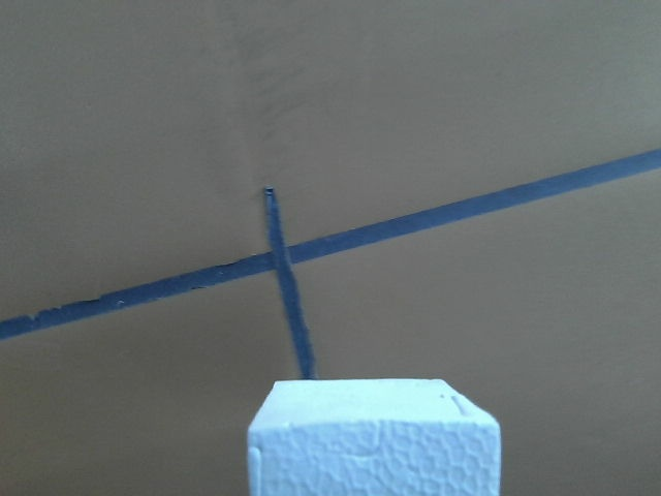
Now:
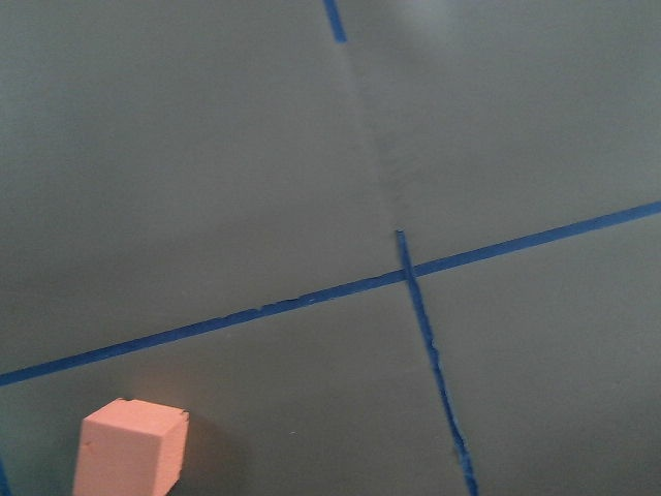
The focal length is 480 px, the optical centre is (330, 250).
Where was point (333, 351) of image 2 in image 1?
[153, 386]
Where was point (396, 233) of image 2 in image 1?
[263, 192]
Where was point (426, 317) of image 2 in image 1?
[307, 331]
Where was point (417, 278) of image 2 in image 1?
[293, 266]
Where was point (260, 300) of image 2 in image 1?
[36, 298]
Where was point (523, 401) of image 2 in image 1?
hidden
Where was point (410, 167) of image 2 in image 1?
[287, 88]
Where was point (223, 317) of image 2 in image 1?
out of view
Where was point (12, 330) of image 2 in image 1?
out of view
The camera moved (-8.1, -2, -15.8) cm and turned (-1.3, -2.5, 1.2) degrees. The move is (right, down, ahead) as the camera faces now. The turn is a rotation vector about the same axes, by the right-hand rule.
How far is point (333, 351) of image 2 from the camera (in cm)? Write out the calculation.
In image 1: (153, 386)
Lens distortion: small
Without the rotation = (153, 386) rotated by (1.3, 2.5, -1.2) degrees = (180, 376)
Disparity in x = 180 - 333 = -153 px
Pixels from centre = 180 - 330 = -150 px
Depth = (focal length · move right - pixels from centre · move ahead) / disparity = (480 · (-8.1) - (-150) · (-15.8)) / (-153) = (-3888 - 2370) / (-153) = -6258 / (-153) = 40.9 cm
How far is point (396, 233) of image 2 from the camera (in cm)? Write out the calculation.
In image 1: (263, 192)
Lens distortion: small
Without the rotation = (263, 192) rotated by (1.3, 2.5, -1.2) degrees = (283, 182)
Disparity in x = 283 - 396 = -113 px
Pixels from centre = 283 - 330 = -47 px
Depth = (focal length · move right - pixels from centre · move ahead) / disparity = (480 · (-8.1) - (-47) · (-15.8)) / (-113) = (-3888 - 742.6) / (-113) = -4630.6 / (-113) = 41.0 cm
